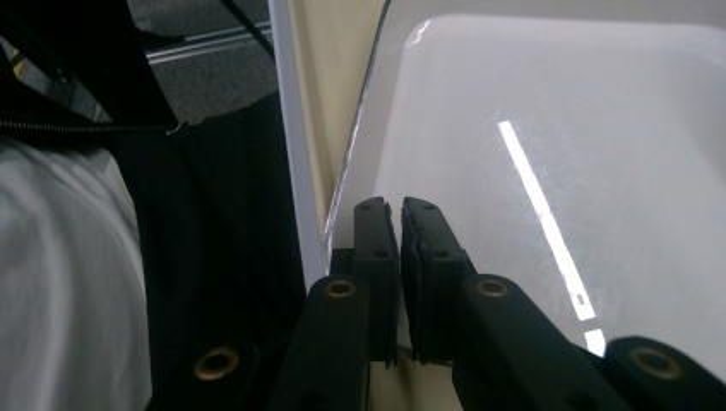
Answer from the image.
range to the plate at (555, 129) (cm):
18.2
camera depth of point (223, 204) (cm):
25.0
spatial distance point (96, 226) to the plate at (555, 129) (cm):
24.7
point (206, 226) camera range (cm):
23.7
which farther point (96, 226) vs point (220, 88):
point (220, 88)
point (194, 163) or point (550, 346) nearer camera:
point (550, 346)
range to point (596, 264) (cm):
15.4
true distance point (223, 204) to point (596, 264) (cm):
21.5
